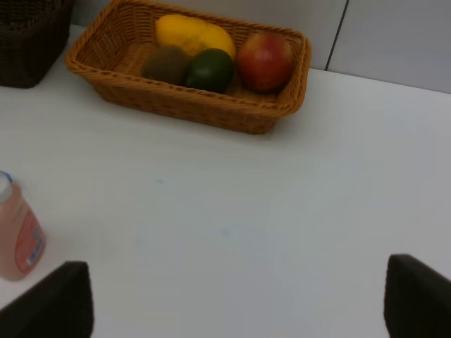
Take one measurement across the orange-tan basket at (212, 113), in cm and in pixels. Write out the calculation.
Real size ≈ 30.3 cm
Edges: (74, 41), (306, 88)
Size in pixels = sqrt((306 - 74)^2 + (88 - 41)^2) = 237 px
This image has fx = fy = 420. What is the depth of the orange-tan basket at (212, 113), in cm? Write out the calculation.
Distance from the camera = focal length * real size / size in pixels = 420 * 30.3 / 237 = 53.7 cm
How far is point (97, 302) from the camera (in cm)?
38.7
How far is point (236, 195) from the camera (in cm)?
48.9
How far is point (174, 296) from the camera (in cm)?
39.8
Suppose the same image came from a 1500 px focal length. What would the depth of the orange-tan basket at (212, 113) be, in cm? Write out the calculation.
Distance from the camera = focal length * real size / size in pixels = 1500 * 30.3 / 237 = 191.8 cm
